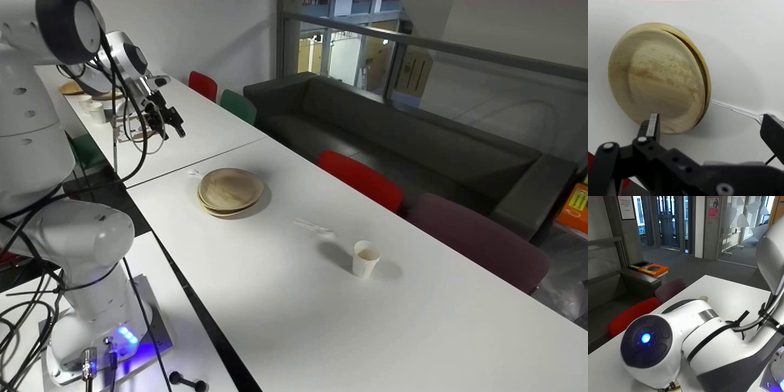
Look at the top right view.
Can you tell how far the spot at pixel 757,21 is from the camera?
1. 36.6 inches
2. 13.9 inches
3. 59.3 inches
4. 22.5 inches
2. 13.9 inches
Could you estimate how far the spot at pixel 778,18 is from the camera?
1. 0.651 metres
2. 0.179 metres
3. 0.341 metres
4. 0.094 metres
3. 0.341 metres
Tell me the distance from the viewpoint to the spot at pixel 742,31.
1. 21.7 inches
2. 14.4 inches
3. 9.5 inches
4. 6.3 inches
2. 14.4 inches
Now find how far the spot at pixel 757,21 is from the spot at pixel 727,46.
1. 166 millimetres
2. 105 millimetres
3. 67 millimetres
3. 67 millimetres
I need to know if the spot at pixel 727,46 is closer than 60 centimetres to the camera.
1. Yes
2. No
1. Yes
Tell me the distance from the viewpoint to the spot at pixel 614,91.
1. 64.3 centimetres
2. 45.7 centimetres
2. 45.7 centimetres
